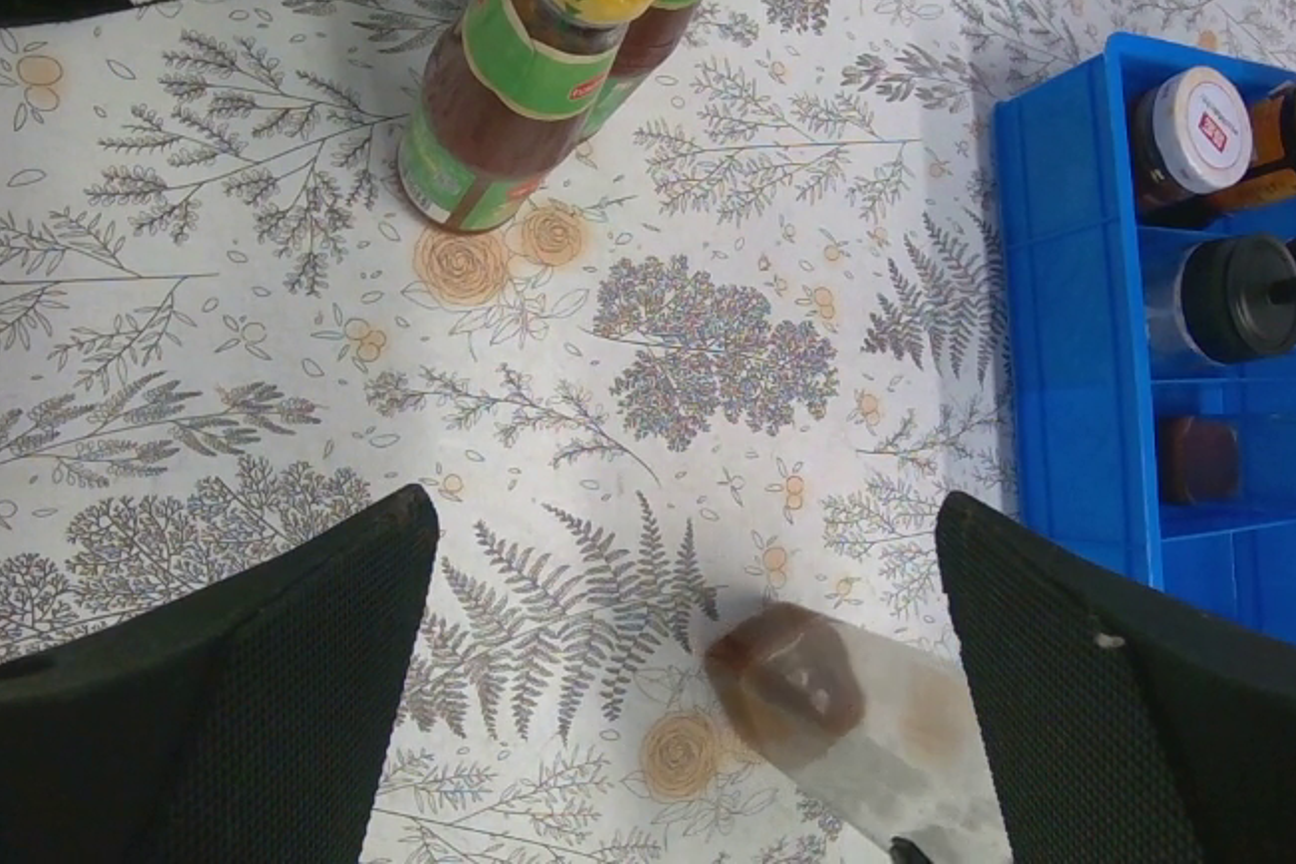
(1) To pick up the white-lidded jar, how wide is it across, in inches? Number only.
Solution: 2.7
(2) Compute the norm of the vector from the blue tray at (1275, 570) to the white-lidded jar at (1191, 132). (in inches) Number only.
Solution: 11.1
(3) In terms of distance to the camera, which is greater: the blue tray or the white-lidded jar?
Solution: blue tray
